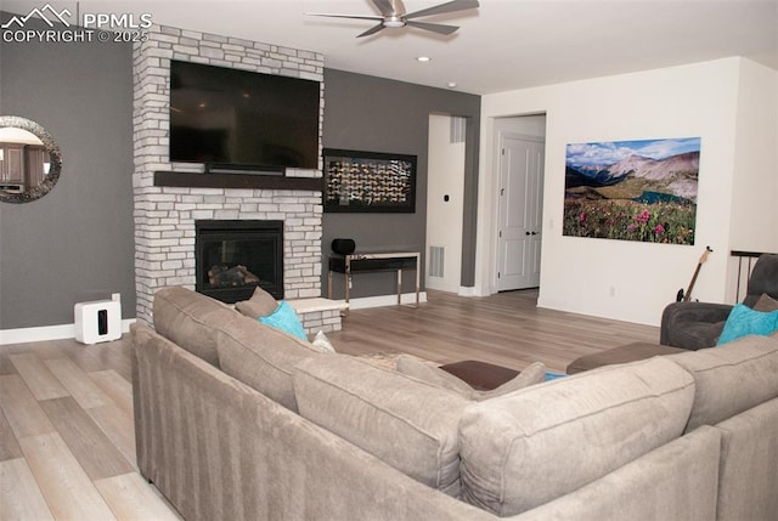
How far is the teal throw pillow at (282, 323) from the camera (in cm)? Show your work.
Opposite edges: (258, 318), (307, 340)
Physical size ≈ 23.9 cm
Size in pixels = √((307 - 258)² + (340 - 318)²) = 54 px
Focal length ≈ 620 px
Depth = focal length × physical size / size in pixels = 620 × 23.9 / 54 = 274.4 cm
